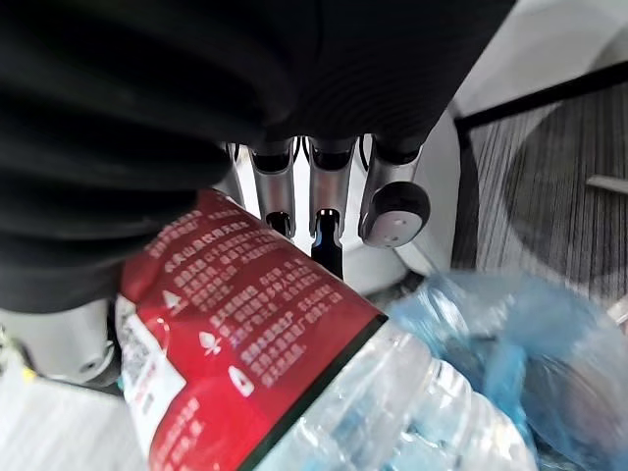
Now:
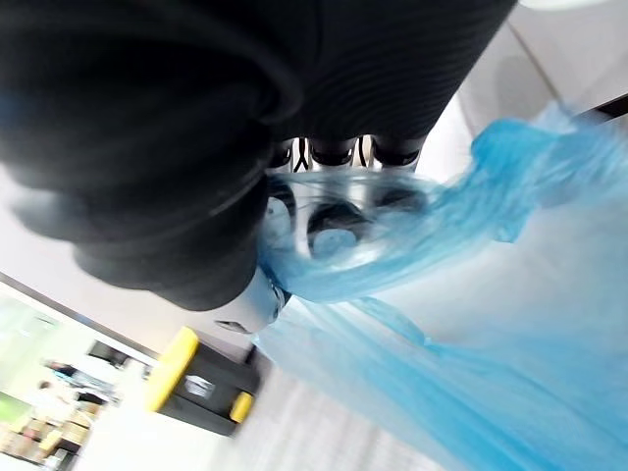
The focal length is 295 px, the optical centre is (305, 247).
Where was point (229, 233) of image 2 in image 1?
on the gripper
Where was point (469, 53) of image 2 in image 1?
on the gripper
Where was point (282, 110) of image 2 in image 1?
on the gripper
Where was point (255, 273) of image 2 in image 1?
on the gripper
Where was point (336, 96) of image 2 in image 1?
on the gripper
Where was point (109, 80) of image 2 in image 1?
on the gripper
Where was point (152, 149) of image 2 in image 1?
on the gripper
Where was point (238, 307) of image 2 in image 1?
on the gripper
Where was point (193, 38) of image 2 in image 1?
on the gripper
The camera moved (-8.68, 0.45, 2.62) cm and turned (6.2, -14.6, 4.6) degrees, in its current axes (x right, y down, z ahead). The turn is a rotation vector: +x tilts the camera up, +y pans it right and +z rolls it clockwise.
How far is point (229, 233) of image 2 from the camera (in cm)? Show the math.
In image 1: it moves with the camera, so can't triangulate
Estimated depth ≈ 6.2 cm
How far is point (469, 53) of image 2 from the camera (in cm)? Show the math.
In image 1: it moves with the camera, so can't triangulate
Estimated depth ≈ 4.5 cm
